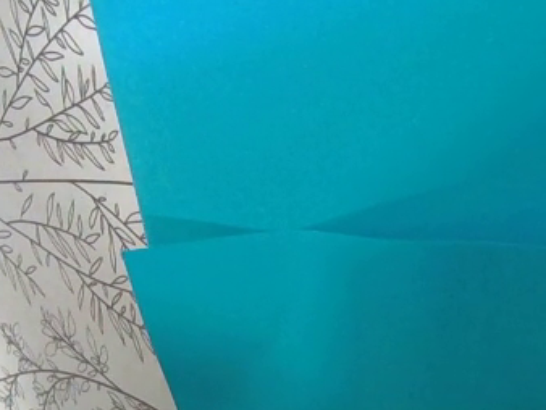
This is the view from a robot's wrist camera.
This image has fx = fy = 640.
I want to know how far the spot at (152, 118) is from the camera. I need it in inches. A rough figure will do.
It's about 4in away.
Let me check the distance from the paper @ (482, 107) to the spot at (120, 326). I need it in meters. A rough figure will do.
It comes to 0.09m.
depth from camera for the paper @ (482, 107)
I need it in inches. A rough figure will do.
3in, roughly.
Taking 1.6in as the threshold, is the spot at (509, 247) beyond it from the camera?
Yes.
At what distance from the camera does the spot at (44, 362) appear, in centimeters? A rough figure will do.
16cm from the camera.
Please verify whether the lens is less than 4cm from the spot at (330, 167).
No.
